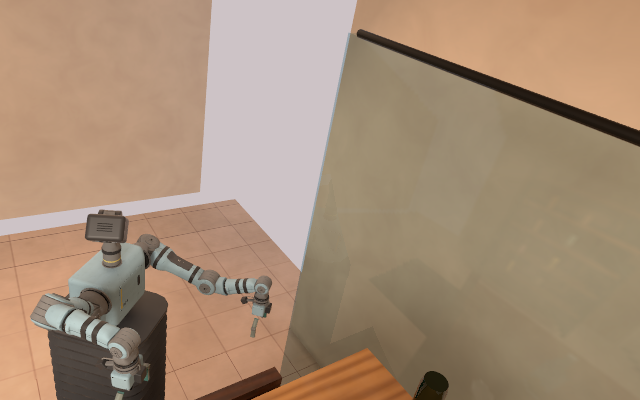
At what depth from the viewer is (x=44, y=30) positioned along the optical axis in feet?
11.264

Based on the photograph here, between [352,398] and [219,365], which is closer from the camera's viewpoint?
[352,398]

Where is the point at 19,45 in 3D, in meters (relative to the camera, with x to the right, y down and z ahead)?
(-2.253, -1.159, 3.390)

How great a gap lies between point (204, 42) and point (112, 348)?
3584 millimetres

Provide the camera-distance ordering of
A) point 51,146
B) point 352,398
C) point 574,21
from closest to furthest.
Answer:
1. point 352,398
2. point 574,21
3. point 51,146

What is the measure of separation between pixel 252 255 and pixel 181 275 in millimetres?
2261

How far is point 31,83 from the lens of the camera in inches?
139.88

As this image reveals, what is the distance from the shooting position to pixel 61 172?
4.012 metres

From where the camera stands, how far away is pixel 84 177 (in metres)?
4.150

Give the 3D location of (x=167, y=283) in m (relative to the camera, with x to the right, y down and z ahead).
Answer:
(-1.215, 0.665, 3.602)

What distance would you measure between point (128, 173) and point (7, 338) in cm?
187.5

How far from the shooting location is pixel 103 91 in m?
3.883

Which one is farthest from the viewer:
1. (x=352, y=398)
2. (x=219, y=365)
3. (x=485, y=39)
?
(x=219, y=365)

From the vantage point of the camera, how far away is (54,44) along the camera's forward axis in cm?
351.4

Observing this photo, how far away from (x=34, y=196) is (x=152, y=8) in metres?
1.936

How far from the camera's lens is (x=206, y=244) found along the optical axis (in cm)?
414.2

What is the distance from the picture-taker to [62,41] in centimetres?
353.4

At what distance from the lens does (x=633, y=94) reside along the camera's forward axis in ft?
4.613

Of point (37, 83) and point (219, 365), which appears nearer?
point (219, 365)

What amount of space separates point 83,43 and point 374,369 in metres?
3.597

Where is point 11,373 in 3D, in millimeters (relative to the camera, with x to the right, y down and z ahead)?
(-1836, 1032, 2690)

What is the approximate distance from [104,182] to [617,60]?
4135 millimetres

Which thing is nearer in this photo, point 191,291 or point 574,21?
point 574,21
